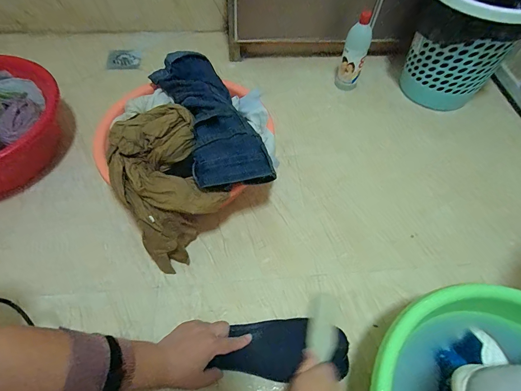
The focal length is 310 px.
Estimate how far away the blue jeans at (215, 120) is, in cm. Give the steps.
Edge pixels: (180, 50), (238, 183)
True size ≈ 27.1 cm
Apparent size = √((238 - 180)² + (183 - 50)²) = 145 px
Distance = focal length · true size / apparent size = 310 · 27.1 / 145 = 57.9 cm
